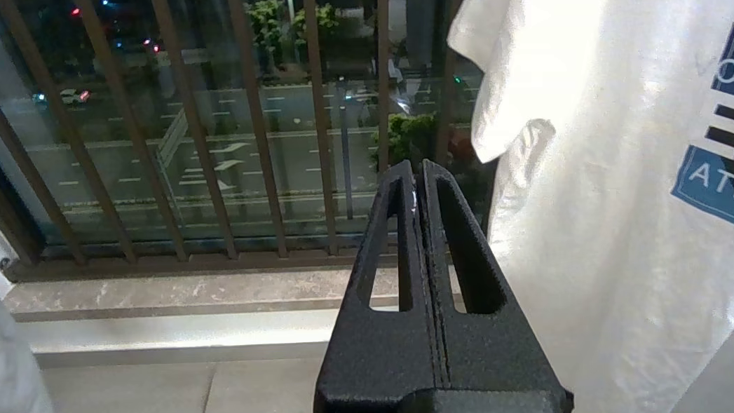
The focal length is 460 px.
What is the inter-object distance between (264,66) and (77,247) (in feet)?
2.333

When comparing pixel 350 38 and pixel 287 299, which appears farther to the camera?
pixel 287 299

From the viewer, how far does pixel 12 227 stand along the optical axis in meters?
1.127

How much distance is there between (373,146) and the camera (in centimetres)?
103.2

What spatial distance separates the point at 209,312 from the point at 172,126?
482mm

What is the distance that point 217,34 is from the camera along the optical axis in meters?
0.850

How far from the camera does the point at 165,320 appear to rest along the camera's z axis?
122.8 centimetres

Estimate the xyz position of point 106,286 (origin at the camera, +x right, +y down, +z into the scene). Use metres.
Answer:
(-0.682, 0.209, 1.200)

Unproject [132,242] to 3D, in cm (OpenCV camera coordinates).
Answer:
(-61.1, 9.4, 119.1)

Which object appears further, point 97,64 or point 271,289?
point 271,289

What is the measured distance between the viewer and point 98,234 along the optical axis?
46.20 inches

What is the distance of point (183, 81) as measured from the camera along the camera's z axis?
90.7 centimetres

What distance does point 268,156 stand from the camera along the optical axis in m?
1.028

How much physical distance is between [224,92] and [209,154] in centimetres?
16.4

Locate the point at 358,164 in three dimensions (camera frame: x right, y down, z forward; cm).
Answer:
(-2.1, -9.8, 106.3)

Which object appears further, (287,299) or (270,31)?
(287,299)

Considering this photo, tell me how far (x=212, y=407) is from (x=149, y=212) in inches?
21.64

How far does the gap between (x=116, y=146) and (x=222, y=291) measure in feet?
1.415

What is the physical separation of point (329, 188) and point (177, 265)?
1.524 ft

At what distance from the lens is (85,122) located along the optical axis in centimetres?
96.6

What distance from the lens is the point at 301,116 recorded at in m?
0.973
